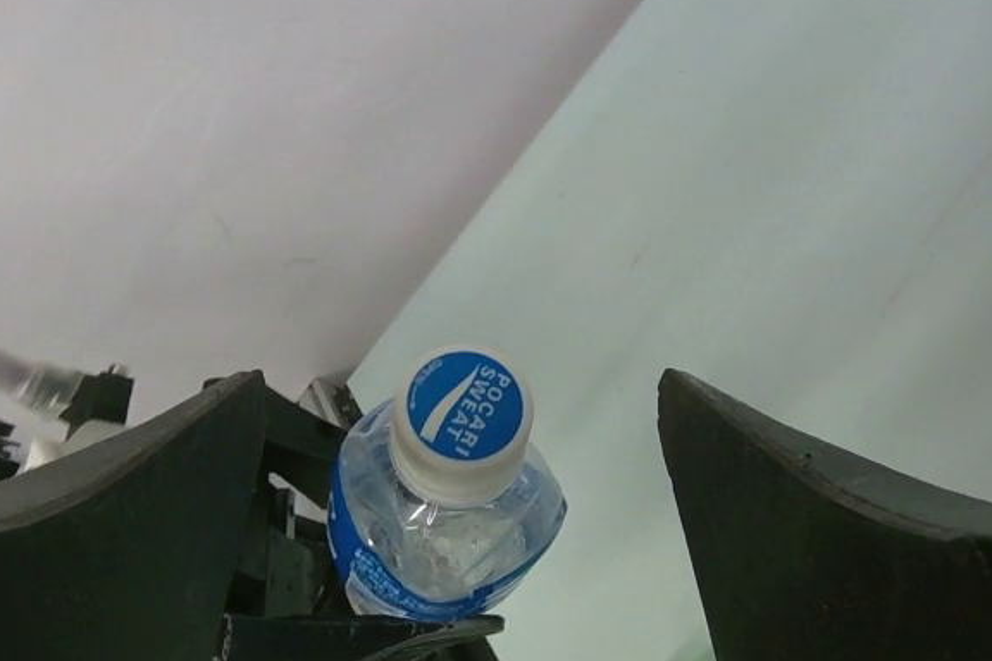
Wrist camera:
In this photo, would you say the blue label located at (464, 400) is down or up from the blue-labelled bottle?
up
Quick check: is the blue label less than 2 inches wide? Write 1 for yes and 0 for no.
1
